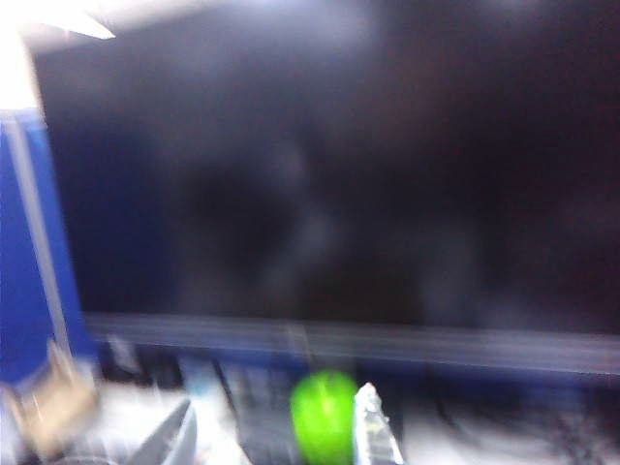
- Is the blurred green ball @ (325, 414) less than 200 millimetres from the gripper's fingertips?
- Nope
